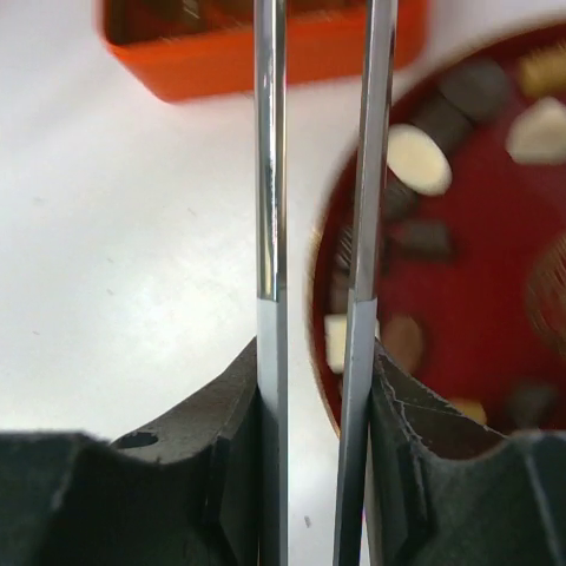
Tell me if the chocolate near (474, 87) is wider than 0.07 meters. No.
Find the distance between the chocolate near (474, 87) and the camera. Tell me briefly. Somewhere near 0.276 meters.
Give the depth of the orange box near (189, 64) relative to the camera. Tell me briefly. It's about 0.282 meters away.
